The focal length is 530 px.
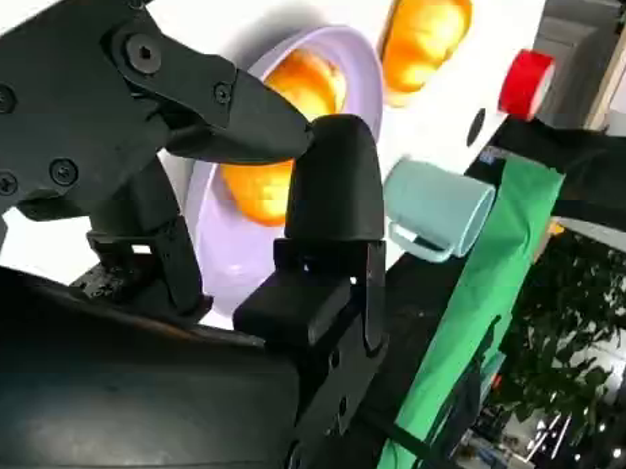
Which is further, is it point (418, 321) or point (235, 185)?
point (418, 321)

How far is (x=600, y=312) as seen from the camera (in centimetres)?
389.5

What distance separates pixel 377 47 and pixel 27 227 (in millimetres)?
285

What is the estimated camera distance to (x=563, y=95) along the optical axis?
1.840 m

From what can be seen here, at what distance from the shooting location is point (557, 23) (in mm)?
1816

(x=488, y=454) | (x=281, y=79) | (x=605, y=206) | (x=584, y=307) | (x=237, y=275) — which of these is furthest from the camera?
(x=488, y=454)

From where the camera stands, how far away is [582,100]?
71.13 inches

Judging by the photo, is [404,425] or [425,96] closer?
[425,96]

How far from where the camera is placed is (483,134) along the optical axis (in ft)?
2.542

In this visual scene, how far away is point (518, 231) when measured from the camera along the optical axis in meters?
1.066

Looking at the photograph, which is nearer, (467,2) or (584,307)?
(467,2)

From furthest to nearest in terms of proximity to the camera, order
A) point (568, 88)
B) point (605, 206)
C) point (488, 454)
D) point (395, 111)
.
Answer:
point (488, 454) > point (568, 88) > point (605, 206) > point (395, 111)

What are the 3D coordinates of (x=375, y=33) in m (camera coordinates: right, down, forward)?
(0.046, -0.149, 0.395)

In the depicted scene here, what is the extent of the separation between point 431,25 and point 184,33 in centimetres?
20.8

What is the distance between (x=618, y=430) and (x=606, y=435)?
11.8cm

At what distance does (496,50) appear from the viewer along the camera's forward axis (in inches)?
26.03

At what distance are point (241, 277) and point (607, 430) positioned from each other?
219.87 inches

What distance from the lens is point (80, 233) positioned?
25.5cm

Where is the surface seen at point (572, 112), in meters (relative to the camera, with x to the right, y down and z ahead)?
(0.893, -0.420, 1.837)

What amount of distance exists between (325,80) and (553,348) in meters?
4.171

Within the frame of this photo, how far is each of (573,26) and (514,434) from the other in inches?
155.88

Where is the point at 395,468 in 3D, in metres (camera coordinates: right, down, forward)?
(0.133, 0.380, 0.849)

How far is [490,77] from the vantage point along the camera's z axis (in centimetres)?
68.9
